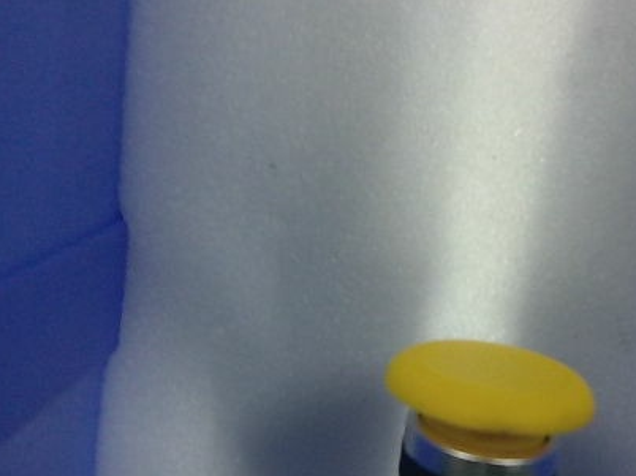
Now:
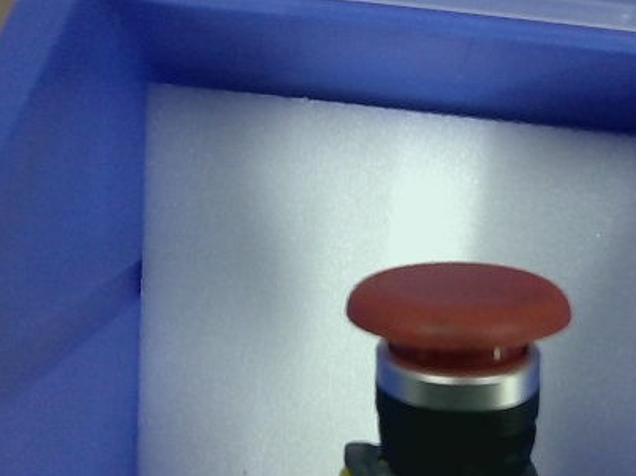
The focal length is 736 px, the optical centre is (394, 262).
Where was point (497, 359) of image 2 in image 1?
moved
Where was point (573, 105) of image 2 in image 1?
out of view
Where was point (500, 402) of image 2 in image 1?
moved
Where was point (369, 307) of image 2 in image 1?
moved
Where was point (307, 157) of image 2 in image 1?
out of view
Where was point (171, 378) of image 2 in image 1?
[172, 19]
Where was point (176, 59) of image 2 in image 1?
out of view
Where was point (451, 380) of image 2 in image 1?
moved
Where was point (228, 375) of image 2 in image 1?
[253, 20]
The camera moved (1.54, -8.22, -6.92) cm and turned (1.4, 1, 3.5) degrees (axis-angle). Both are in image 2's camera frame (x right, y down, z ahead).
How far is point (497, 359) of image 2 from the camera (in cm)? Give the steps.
Same point in image 1: it moved, so can't triangulate
Depth by eye ≈ 13.2 cm
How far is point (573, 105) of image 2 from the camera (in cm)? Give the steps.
Same point in image 1: out of view, so can't triangulate
Depth by eye ≈ 20.3 cm
